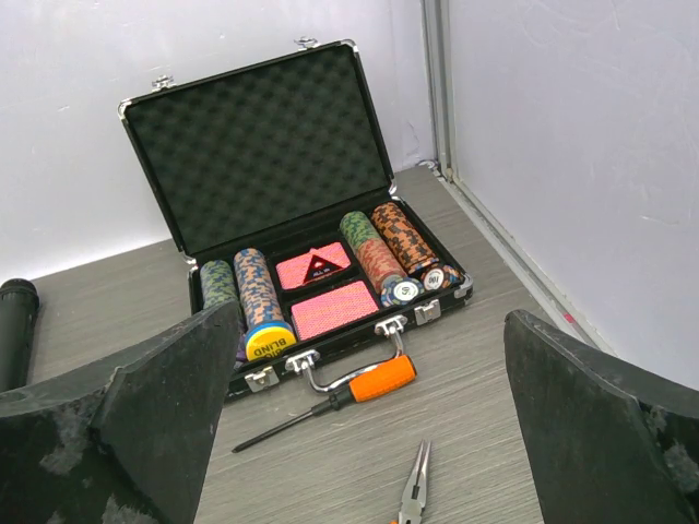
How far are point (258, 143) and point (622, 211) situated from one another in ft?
1.397

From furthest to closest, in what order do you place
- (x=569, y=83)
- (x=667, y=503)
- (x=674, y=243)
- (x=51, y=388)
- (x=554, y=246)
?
(x=554, y=246) → (x=569, y=83) → (x=674, y=243) → (x=51, y=388) → (x=667, y=503)

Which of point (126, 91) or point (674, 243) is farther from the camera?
point (126, 91)

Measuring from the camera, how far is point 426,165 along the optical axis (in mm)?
769

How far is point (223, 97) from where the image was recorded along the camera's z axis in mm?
584

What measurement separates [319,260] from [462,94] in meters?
0.308

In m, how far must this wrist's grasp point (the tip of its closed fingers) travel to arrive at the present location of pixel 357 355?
0.351

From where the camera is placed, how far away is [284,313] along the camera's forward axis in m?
0.535

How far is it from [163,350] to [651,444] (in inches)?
3.68

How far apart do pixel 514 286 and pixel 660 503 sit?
1.599ft

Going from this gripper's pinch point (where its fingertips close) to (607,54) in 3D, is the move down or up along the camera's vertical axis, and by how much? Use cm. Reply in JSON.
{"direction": "up", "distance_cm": 18.4}

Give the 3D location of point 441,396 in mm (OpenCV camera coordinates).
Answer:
(88, 128, 442)

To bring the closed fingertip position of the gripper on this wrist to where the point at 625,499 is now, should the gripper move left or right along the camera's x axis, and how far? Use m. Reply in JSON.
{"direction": "right", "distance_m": 0.039}

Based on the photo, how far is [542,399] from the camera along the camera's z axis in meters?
0.113

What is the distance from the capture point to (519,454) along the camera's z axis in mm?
386

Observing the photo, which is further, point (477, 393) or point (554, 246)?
point (554, 246)

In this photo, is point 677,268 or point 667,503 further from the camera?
point 677,268

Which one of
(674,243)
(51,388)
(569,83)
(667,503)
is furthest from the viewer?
(569,83)

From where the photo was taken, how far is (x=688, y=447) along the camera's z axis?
0.059m

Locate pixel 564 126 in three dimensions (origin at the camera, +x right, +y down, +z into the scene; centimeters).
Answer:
(20.9, -13.2, 44.6)

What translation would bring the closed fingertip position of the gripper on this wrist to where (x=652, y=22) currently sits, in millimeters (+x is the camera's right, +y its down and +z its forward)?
(204, -184, 163)

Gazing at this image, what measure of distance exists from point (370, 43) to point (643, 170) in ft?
1.461

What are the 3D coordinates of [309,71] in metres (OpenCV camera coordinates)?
(-0.049, -0.239, 0.597)

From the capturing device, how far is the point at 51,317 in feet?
2.147

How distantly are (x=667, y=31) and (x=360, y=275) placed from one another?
0.373m

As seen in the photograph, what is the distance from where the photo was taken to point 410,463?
40.1 cm

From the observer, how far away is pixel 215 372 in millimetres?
134
